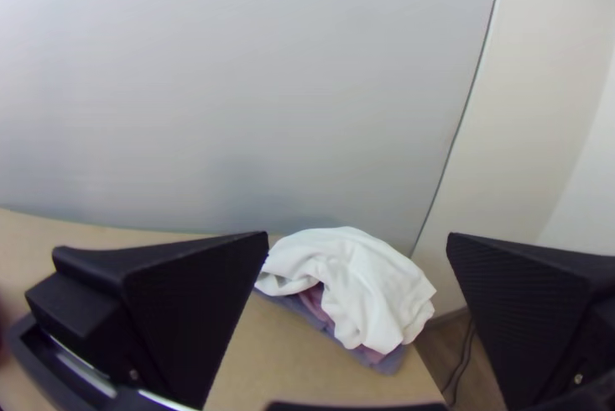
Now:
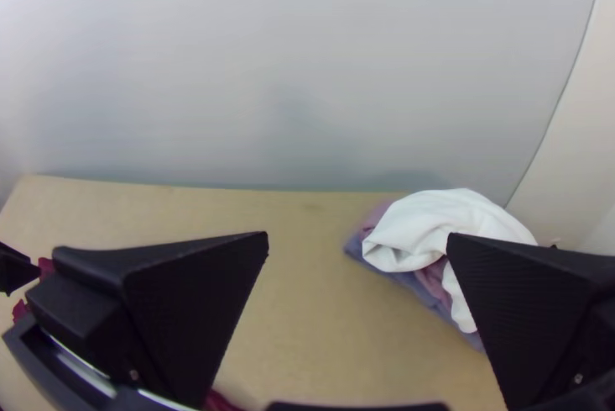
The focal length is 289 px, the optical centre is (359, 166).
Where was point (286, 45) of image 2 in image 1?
[195, 106]
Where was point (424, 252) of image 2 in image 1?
[300, 278]
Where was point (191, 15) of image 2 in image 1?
[122, 76]
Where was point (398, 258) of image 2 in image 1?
[280, 283]
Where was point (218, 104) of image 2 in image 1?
[142, 155]
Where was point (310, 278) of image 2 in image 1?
hidden
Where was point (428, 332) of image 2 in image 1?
[320, 352]
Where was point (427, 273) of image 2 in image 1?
[312, 299]
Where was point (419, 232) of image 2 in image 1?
[294, 261]
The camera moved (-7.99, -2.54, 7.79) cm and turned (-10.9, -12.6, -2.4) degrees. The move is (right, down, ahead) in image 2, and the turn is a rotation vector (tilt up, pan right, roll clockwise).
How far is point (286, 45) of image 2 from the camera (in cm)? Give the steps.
In image 1: (195, 106)
Lens distortion: too large to triangulate
Estimated depth ≈ 42.9 cm
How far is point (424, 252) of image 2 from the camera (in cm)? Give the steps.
In image 1: (300, 278)
Lens distortion: too large to triangulate
Estimated depth ≈ 34.2 cm
